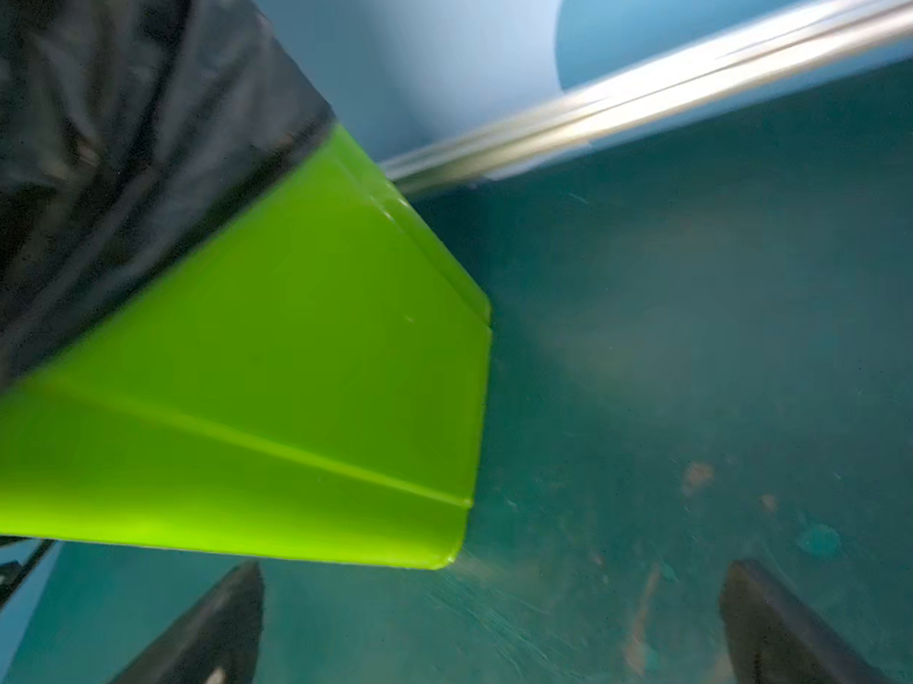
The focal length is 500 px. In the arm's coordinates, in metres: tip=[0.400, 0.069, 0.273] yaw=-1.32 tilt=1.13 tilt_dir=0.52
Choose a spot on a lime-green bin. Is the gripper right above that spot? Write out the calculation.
Lime-green bin: at (261, 416)
Spot straight below the gripper: (701, 636)
Error right in the picture ≈ -0.150 m
Error up in the picture ≈ 0.083 m
Picture right, in the arm's axes = (cos(yaw), sin(yaw)) = (cos(-1.32), sin(-1.32)) = (0.248, -0.969)
Picture up, in the arm's axes = (-sin(yaw), cos(yaw)) = (0.969, 0.248)
Move = error right × picture right + error up × picture up = -0.150 × (0.248, -0.969) + 0.083 × (0.969, 0.248) = (0.043, 0.166) m
Target = tip + move = (0.400, 0.069) + (0.043, 0.166) = (0.443, 0.235) m
Distance to move = √(0.043² + 0.166²) = 0.171 m
Lined up (within 0.02 m)? 0.171 ≥ 0.02, so no
